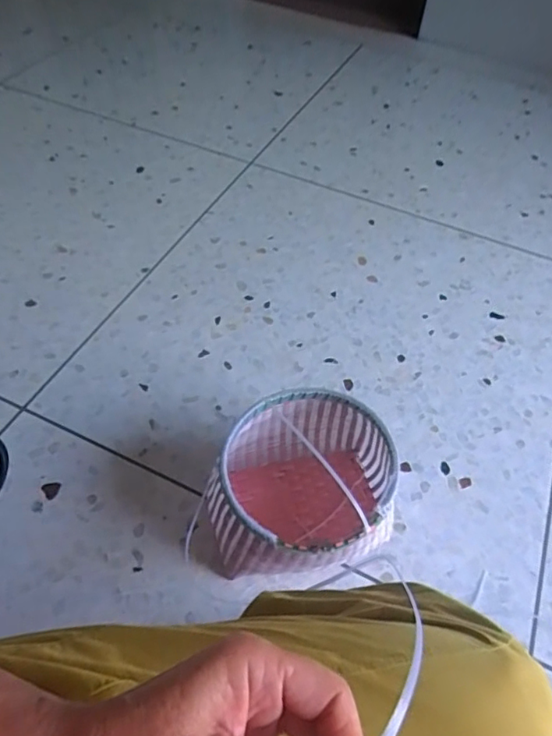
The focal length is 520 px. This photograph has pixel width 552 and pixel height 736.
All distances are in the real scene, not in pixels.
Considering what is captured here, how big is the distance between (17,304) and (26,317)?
0.033 meters

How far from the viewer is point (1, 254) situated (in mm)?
1202

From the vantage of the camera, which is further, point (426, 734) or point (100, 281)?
point (100, 281)

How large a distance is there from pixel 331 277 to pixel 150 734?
1066 mm

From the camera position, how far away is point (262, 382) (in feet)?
3.310

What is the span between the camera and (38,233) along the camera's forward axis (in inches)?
49.26

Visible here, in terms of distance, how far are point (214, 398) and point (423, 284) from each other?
1.822ft

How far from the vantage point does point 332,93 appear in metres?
1.687

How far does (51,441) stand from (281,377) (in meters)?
0.426

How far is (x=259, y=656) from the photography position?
0.704 ft

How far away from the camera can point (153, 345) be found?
1043 mm

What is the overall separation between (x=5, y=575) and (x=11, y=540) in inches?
2.11

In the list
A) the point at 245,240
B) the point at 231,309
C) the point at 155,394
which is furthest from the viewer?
the point at 245,240

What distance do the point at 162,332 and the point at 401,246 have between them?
607 millimetres

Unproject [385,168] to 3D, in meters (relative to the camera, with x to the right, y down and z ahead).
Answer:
(0.308, -0.563, 1.474)

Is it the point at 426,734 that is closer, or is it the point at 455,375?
the point at 426,734

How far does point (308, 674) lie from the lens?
0.706ft

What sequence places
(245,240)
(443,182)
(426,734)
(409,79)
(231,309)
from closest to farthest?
1. (426,734)
2. (231,309)
3. (245,240)
4. (443,182)
5. (409,79)

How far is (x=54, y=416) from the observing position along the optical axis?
0.933m

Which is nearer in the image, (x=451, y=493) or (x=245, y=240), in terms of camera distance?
(x=451, y=493)

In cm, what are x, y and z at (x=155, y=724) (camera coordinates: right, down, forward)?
(-4.4, 13.0, 19.1)

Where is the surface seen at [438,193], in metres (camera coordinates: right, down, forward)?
(0.437, -0.468, 1.407)

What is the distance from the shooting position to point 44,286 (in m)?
1.152
